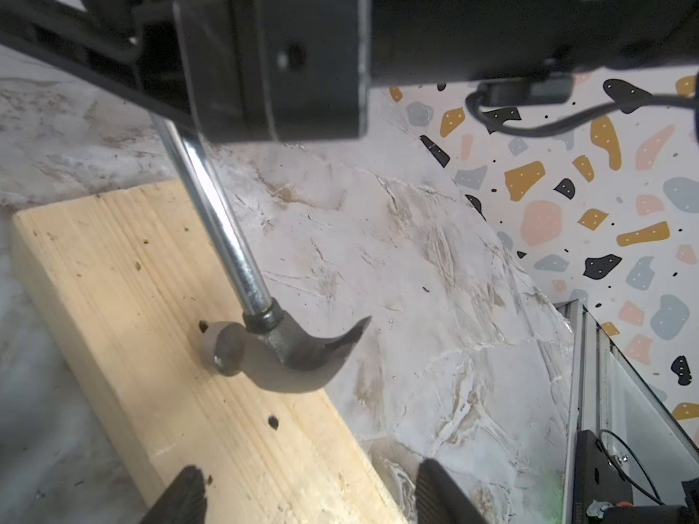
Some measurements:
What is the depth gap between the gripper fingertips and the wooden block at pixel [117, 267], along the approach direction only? around 7.1 centimetres
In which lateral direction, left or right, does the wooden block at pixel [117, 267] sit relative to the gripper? left
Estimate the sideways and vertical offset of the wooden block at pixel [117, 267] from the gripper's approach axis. 7.7 centimetres left and 2.3 centimetres up
